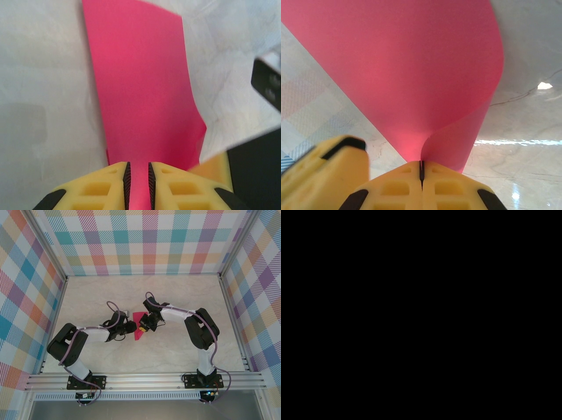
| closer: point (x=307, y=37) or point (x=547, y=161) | point (x=547, y=161) |
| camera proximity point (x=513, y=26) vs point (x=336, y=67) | point (x=513, y=26) |
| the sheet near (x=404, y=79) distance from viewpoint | 8.6 cm |
